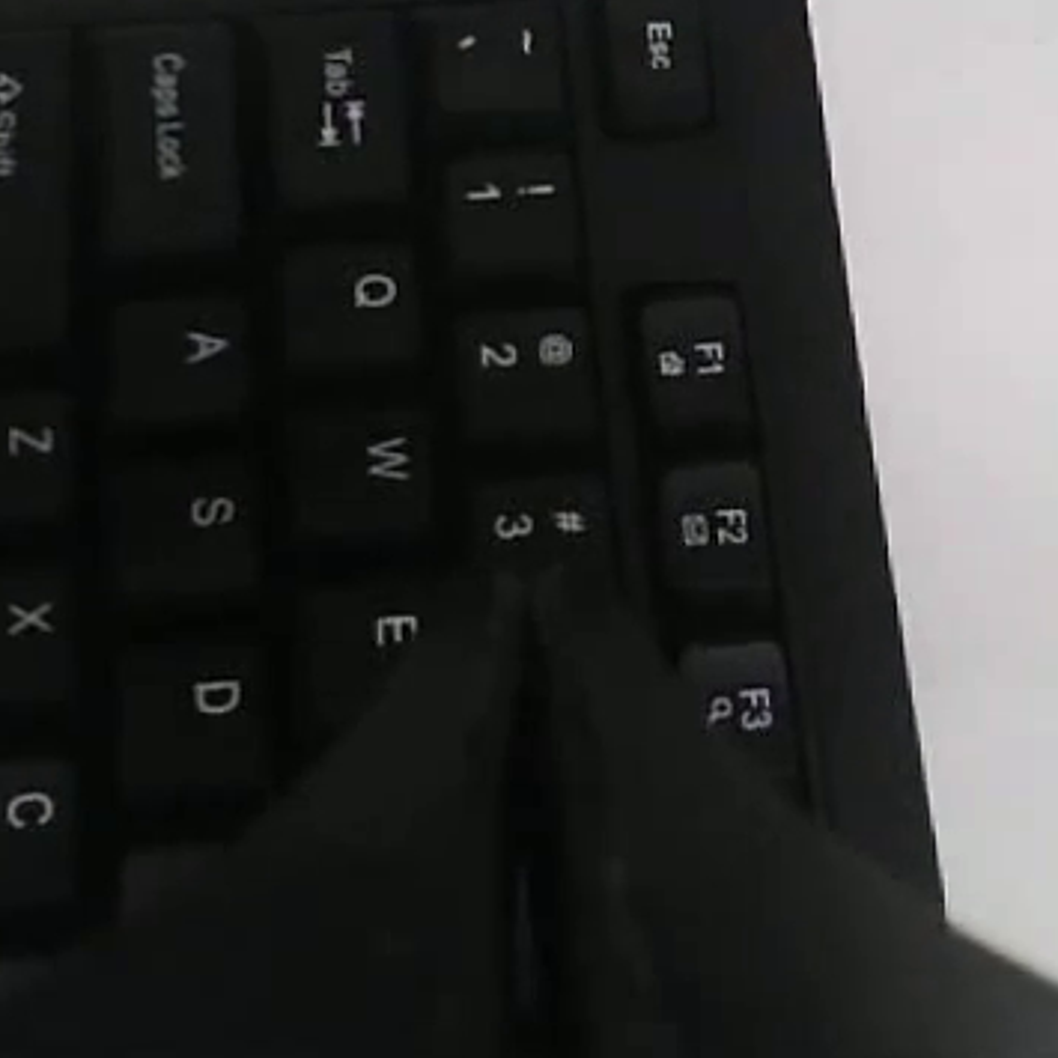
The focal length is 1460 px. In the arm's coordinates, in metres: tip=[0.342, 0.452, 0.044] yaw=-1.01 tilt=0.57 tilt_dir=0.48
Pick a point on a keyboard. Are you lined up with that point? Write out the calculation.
Keyboard: pixel (81, 359)
Where the gripper would land: (486, 726)
Offset right in the picture ≈ -0.046 m
Offset up in the picture ≈ 0.040 m
Picture right, in the arm's axes = (cos(yaw), sin(yaw)) = (cos(-1.01), sin(-1.01)) = (0.532, -0.847)
Picture up, in the arm's axes = (-sin(yaw), cos(yaw)) = (0.847, 0.532)
Move = offset right * picture right + offset up * picture up = -0.046 * (0.532, -0.847) + 0.040 * (0.847, 0.532) = (0.009, 0.060) m
New position = tip + move = (0.342, 0.452) + (0.009, 0.060) = (0.351, 0.512) m
Length of the move = sqrt(0.009^2 + 0.060^2) = 0.061 m
Lined up (within 0.02 m)? 0.061 >= 0.02, so no
